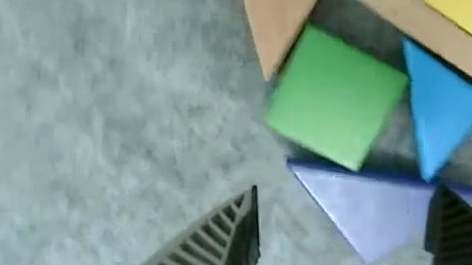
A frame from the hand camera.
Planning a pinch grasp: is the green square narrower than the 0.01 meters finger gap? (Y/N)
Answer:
N
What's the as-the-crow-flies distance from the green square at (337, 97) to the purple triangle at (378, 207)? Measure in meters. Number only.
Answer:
0.043
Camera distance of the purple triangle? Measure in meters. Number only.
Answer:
0.159
